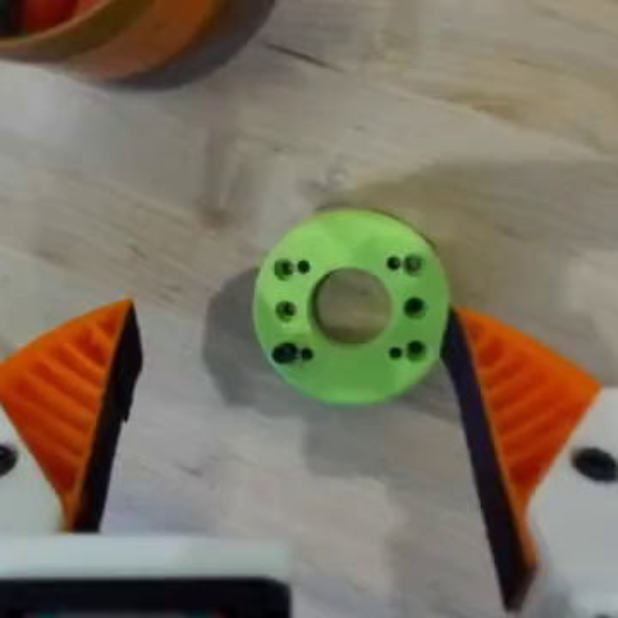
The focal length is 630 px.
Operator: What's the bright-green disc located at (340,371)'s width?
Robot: About 0.087 metres.
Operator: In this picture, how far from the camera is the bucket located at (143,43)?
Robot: About 0.250 metres.
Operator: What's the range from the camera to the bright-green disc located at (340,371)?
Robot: About 0.284 metres.
